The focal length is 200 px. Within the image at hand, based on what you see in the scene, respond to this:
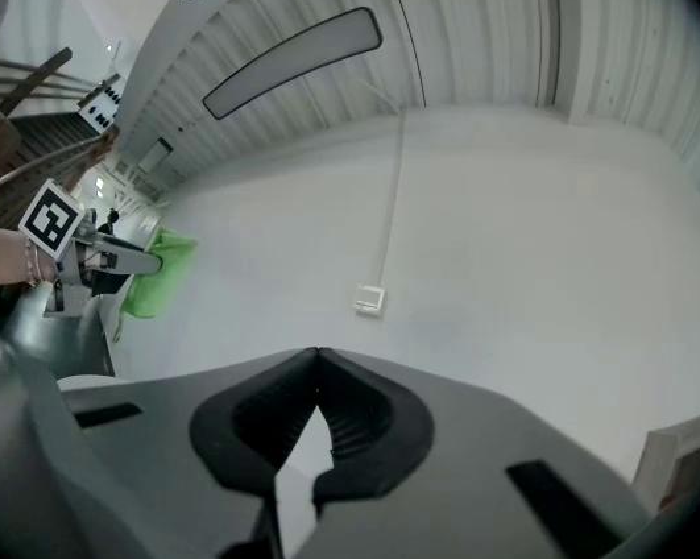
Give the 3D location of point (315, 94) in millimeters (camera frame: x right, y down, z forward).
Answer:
(-198, -1273, 1013)

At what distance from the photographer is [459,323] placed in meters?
0.541

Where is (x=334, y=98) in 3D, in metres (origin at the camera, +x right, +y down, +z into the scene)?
(-0.069, -1.230, 1.030)

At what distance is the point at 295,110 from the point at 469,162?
1286 millimetres

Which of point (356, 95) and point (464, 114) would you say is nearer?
point (464, 114)

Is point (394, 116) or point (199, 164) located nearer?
point (394, 116)

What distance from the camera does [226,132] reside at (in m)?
1.394

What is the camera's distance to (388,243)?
0.708m

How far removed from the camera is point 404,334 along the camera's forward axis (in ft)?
1.906

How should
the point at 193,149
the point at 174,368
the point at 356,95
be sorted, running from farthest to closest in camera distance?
1. the point at 193,149
2. the point at 356,95
3. the point at 174,368

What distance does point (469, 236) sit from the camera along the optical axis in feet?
2.025

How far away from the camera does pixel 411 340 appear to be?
56.6 centimetres

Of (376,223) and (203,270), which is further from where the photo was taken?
(203,270)

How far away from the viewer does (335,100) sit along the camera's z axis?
3.445 ft

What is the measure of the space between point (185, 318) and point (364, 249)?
3.509 feet

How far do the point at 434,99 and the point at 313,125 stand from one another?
91.4 cm

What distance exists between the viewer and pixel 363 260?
71.4 cm

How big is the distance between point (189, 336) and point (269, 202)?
2.943ft

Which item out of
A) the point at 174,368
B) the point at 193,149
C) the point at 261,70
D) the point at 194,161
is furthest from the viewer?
the point at 194,161

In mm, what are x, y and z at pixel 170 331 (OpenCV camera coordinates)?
(-1062, 356, 918)

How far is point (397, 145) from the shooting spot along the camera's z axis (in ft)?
2.942

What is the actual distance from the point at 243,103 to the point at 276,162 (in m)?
0.494

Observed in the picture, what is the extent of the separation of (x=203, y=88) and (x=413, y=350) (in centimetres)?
229.0
